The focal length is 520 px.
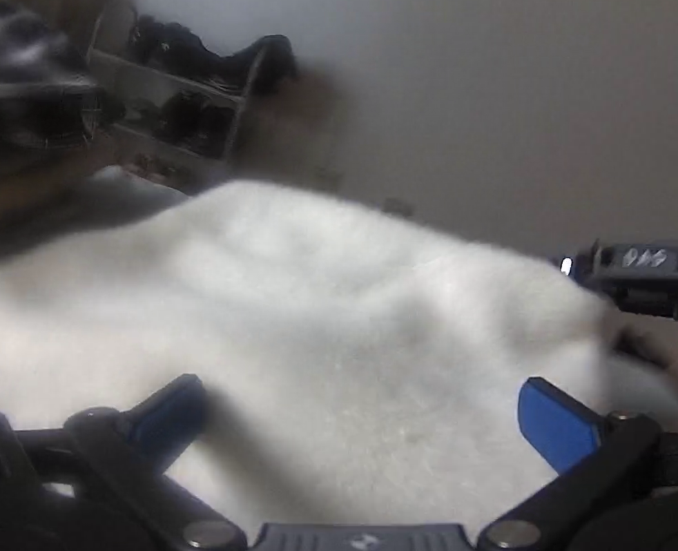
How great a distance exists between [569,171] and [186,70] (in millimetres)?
1089

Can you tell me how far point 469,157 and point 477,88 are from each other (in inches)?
7.75

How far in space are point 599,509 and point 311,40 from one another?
138.8 centimetres

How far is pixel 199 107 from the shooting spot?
117.7cm

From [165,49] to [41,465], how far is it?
1223 mm

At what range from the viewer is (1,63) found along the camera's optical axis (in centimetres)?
24.7

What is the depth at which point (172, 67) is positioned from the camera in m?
1.115

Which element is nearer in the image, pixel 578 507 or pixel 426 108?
pixel 578 507

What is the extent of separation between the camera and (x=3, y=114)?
0.250 m

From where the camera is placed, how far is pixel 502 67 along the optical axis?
1.288m

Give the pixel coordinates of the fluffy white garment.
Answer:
(288, 315)

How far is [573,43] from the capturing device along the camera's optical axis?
1247mm

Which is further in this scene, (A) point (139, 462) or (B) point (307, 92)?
(B) point (307, 92)

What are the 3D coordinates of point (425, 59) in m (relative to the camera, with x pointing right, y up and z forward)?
(0.230, 0.580, 1.290)

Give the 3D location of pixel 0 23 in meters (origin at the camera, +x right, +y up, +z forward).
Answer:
(-0.245, 0.178, 0.278)

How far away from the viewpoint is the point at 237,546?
61mm

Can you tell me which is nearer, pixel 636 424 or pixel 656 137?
pixel 636 424

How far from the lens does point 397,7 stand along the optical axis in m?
1.240
